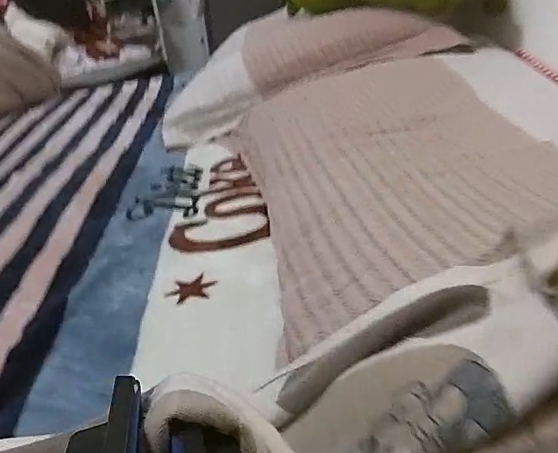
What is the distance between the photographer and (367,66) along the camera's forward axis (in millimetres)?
568

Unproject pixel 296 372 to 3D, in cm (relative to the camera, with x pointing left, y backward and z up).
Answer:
(-1.0, -21.5, -6.8)

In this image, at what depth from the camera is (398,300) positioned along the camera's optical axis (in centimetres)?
22.2

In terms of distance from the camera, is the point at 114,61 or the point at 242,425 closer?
the point at 242,425

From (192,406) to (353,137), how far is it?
36.1 centimetres

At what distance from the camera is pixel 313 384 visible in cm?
19.9

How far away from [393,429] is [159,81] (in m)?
1.145

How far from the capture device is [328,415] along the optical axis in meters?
0.181

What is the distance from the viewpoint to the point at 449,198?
321 mm

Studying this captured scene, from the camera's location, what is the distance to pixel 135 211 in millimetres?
500

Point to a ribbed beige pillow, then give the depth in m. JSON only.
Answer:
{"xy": [359, 41], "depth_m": 0.610}

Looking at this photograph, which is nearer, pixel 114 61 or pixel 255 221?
pixel 255 221

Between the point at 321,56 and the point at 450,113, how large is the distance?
24.4cm

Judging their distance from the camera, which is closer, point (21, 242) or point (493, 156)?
point (493, 156)

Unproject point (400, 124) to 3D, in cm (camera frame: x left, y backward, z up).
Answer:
(-11.8, -43.0, 9.5)

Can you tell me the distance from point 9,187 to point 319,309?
53.7cm

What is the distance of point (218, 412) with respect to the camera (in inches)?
3.91

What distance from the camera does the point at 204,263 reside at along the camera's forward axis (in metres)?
0.397
